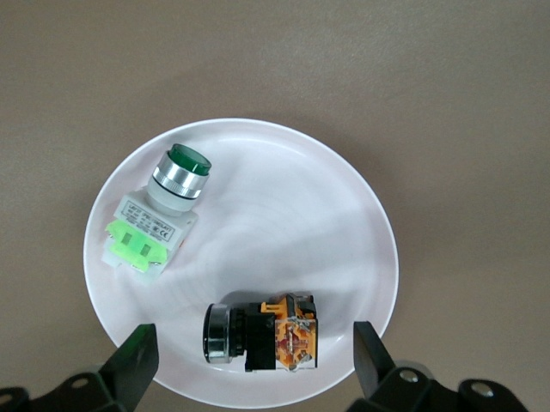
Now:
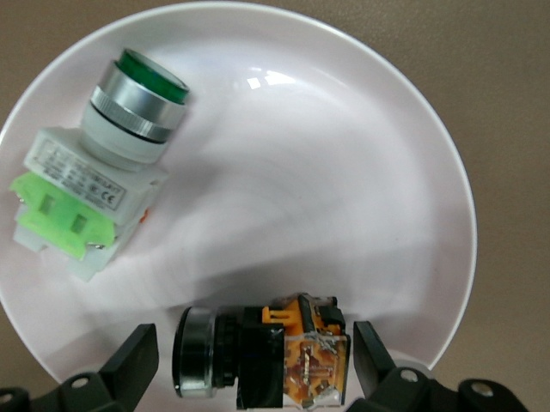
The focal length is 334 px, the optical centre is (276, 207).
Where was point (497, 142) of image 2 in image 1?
[413, 188]
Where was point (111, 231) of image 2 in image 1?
[165, 254]
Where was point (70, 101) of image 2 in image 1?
[138, 173]
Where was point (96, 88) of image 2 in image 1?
[156, 168]
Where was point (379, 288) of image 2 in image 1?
[342, 289]
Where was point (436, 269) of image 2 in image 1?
[377, 274]
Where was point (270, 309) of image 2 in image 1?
[266, 304]
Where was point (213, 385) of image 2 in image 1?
[229, 354]
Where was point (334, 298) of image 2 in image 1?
[311, 296]
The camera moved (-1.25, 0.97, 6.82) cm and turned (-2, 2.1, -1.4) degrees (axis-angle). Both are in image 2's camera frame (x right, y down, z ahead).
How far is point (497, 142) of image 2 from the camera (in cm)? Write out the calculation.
In image 1: (413, 188)
Lens distortion: small
Without the rotation = (413, 188) rotated by (2, -2.1, 1.4) degrees = (400, 180)
Parallax in x = 400 - 497 = -97 px
Pixels from centre = 400 - 276 = 124 px
Depth = (focal length * move right - pixels from centre * move ahead) / parallax = (334 * (-1.25) - 124 * 6.82) / (-97) = (-417.5 - 845.68) / (-97) = -1263.18 / (-97) = 13.0 cm
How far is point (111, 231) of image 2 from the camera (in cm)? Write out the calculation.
In image 1: (165, 254)
Lens distortion: small
Without the rotation = (165, 254) rotated by (2, -2.1, 1.4) degrees = (151, 240)
Parallax in x = 151 - 111 = 40 px
Pixels from centre = 151 - 276 = -125 px
Depth = (focal length * move right - pixels from centre * move ahead) / parallax = (334 * (-1.25) - (-125) * 6.82) / 40 = (-417.5 - (-852.5)) / 40 = 435 / 40 = 10.9 cm
